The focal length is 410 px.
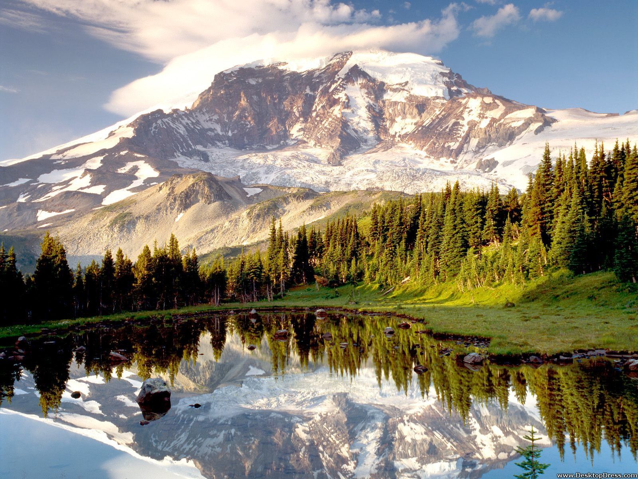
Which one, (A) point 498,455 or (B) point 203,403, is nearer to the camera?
(A) point 498,455

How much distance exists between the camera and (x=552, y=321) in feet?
138

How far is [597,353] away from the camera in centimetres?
3027

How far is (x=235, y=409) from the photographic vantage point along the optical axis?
78.0ft

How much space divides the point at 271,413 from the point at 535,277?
54192 millimetres

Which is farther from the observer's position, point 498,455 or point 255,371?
point 255,371

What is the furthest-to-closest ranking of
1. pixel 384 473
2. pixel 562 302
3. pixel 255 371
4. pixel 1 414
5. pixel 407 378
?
1. pixel 562 302
2. pixel 255 371
3. pixel 407 378
4. pixel 1 414
5. pixel 384 473

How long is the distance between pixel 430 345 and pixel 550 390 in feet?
54.2

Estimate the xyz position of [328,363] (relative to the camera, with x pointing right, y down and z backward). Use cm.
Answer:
(81, 1066, -3497)

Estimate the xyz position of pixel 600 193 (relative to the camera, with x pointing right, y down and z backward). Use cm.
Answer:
(4961, -805, -7162)

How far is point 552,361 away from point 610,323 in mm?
13149

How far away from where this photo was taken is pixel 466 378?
26.4 m

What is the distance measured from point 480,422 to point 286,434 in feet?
30.7

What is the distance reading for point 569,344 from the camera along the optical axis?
1252 inches

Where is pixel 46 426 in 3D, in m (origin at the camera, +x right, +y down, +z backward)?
(-13.90, 9.50, -20.69)

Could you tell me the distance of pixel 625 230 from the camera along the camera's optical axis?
50.9 m

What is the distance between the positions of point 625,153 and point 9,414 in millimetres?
94092

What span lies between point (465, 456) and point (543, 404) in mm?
6387

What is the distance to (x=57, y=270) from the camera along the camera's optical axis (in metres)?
78.9

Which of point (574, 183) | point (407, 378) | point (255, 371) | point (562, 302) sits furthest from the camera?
point (574, 183)

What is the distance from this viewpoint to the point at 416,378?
27.3m

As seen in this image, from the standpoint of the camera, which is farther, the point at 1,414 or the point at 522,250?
the point at 522,250

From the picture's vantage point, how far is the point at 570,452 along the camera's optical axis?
15680mm
